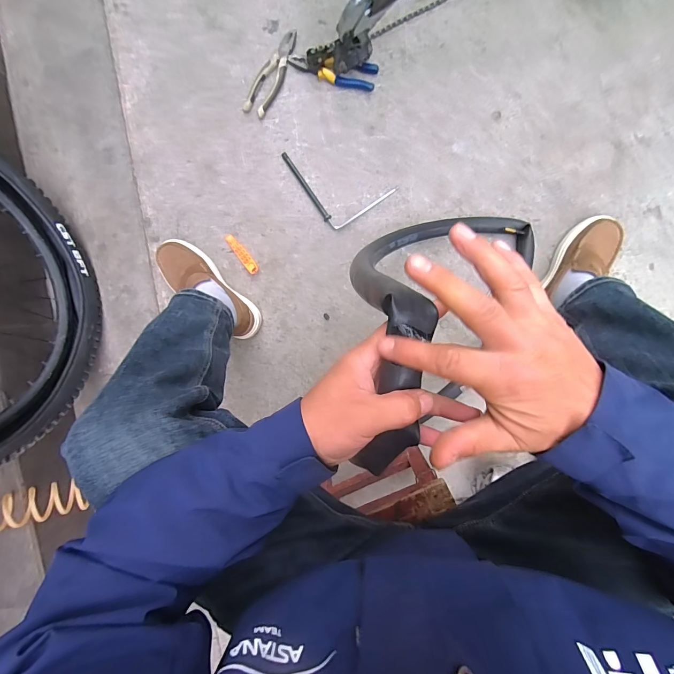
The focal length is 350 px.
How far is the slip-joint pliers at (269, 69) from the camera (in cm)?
74.9
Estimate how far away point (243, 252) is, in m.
0.78
